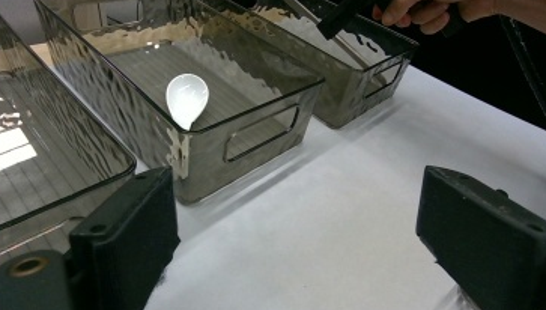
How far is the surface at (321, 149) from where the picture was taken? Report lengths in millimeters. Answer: 345 millimeters
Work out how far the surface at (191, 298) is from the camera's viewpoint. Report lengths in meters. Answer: 0.207 meters
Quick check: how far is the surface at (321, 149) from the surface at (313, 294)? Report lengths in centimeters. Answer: 15.9 centimeters
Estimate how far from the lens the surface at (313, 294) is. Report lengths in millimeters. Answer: 225 millimeters
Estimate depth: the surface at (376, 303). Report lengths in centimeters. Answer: 22.9 centimeters
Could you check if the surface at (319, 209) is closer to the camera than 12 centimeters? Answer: no
